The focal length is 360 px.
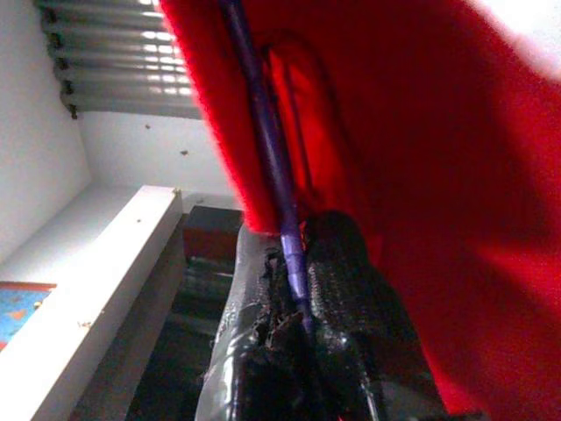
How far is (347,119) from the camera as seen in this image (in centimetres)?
11.4

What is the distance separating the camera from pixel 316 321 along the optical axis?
61 millimetres

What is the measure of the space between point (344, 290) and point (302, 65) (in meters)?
0.07

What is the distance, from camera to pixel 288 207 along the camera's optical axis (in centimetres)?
7.0

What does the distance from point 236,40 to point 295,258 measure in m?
0.04

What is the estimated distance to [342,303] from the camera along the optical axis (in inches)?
2.42

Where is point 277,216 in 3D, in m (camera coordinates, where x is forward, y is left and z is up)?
(0.071, 0.001, -0.002)

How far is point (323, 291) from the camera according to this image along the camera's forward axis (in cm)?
6.4

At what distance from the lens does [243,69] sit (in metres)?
0.07

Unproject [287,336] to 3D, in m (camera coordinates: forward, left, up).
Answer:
(0.061, -0.001, -0.022)

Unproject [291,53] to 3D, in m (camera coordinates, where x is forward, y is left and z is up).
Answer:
(0.103, -0.003, 0.045)

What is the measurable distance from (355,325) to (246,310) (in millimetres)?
19

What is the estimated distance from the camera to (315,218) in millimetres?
76

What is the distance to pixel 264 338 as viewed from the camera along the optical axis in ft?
0.19

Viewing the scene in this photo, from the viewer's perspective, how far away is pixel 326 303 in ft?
0.20
